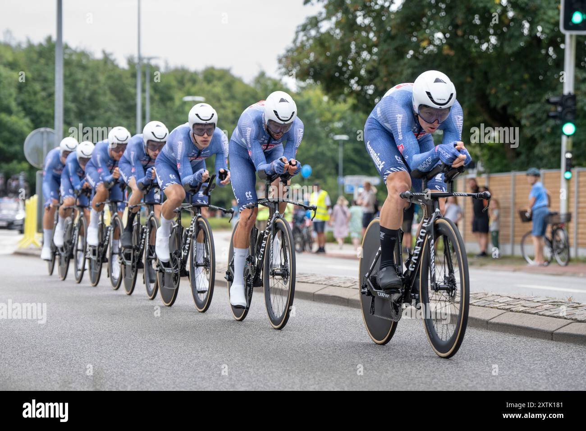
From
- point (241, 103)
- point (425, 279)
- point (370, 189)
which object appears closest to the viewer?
point (425, 279)

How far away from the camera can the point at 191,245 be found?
8531 mm

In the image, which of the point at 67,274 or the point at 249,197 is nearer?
the point at 249,197

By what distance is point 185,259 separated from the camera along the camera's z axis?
8641 millimetres

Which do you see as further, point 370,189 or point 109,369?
point 370,189

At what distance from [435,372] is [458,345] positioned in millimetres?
278

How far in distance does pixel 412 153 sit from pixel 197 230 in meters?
3.29

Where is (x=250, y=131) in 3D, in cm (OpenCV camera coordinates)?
(-36, -71, 724)

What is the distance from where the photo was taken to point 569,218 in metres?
17.9

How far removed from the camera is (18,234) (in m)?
38.9

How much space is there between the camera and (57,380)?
16.8 ft

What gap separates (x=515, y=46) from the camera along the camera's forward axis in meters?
21.7

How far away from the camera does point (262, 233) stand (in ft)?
24.9

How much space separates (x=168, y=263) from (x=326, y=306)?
1.73 meters

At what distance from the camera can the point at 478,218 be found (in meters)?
20.4

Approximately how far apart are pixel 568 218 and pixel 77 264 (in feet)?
34.6

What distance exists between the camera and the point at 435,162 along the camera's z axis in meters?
5.60

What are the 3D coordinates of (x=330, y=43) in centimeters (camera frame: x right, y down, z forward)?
(117, -536, 2656)

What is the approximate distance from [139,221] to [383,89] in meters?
17.5

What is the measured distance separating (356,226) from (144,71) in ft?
187

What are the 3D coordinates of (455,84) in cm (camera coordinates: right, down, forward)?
(479, -387, 2514)
